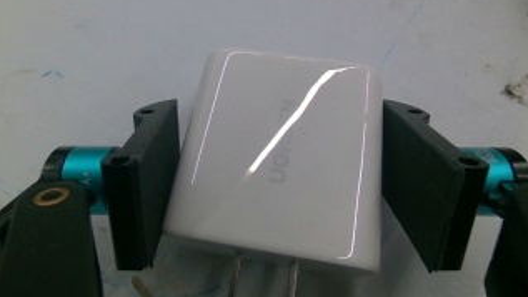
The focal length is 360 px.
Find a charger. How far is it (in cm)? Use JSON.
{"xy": [275, 201], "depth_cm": 7.4}
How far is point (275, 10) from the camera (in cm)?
13.1
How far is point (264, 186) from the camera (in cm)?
7.5
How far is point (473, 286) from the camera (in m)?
0.088
